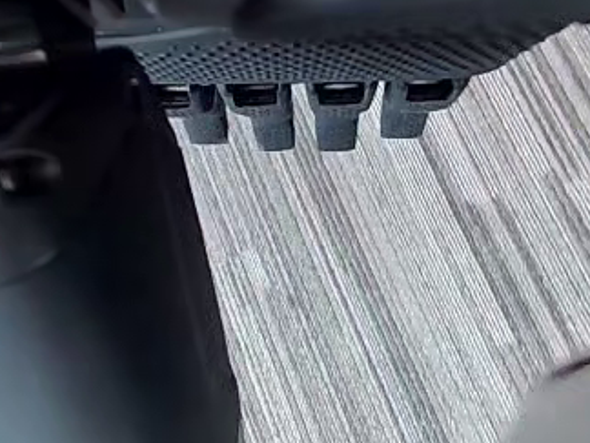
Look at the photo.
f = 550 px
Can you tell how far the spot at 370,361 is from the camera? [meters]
Approximately 0.586 m.
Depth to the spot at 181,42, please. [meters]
Approximately 0.057 m.
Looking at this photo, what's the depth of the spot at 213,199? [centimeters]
Approximately 67.0 cm.
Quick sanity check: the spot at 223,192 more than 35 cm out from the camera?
Yes.
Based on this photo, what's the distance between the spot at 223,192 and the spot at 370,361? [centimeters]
Approximately 26.4 cm.
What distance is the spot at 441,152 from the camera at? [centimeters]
Approximately 58.1 cm.
